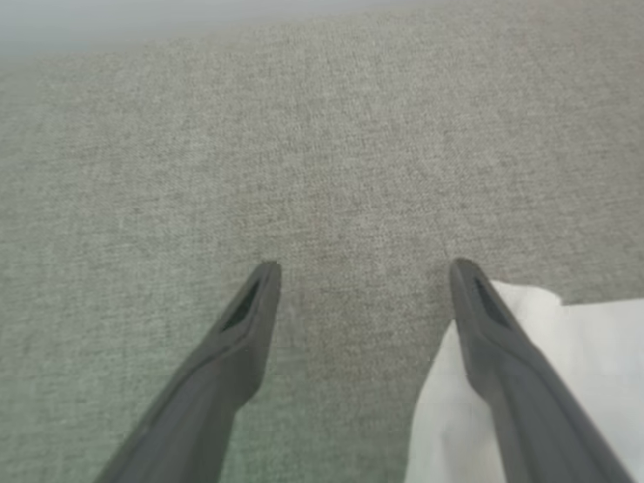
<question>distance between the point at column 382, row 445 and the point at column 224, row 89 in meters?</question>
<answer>0.11 metres</answer>
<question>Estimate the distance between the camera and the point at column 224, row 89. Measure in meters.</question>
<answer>0.14 metres</answer>
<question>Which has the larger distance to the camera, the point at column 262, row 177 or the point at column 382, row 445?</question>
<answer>the point at column 262, row 177</answer>
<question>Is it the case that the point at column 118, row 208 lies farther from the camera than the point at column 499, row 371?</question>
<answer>yes</answer>
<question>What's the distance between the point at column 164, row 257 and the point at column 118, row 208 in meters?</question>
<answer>0.02 metres</answer>
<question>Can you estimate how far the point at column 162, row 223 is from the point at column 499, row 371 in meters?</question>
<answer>0.09 metres</answer>
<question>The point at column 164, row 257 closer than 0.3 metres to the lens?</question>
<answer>yes</answer>
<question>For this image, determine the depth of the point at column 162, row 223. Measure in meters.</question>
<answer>0.12 metres</answer>
